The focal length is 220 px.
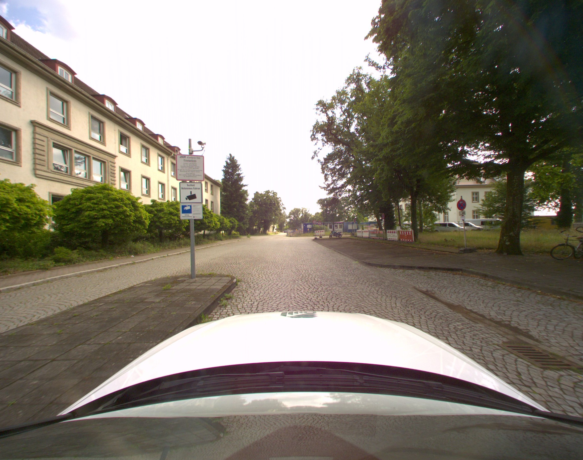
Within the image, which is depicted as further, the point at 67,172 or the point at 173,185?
the point at 173,185

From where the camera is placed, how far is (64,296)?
549 centimetres

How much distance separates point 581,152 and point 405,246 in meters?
9.66

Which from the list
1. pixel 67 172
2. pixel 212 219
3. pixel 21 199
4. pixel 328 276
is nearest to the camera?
pixel 328 276

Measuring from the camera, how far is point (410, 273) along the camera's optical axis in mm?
7685

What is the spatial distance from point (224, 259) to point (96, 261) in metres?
7.13

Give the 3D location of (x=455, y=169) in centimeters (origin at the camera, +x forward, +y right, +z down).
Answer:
(1059, 777, -286)

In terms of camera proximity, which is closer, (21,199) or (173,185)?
(21,199)

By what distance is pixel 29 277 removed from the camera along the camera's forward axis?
326 inches

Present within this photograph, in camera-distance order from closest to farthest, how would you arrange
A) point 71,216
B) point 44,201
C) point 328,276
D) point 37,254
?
point 328,276, point 44,201, point 37,254, point 71,216

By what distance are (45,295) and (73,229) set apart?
8.07m

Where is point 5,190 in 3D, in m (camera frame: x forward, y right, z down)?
(8.54, -11.37, -1.49)

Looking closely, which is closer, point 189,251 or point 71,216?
point 71,216

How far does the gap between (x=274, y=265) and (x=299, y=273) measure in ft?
6.72

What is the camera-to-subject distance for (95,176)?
18.2 m

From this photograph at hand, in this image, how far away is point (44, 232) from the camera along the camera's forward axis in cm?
938

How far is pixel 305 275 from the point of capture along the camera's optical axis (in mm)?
7471

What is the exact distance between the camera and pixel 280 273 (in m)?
7.72

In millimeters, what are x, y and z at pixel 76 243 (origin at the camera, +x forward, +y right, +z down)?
(14821, -14887, 969)

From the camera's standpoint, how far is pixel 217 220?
3062 centimetres

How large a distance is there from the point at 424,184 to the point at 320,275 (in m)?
16.9

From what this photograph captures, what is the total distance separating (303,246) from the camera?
21566mm

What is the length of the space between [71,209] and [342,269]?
14.8m
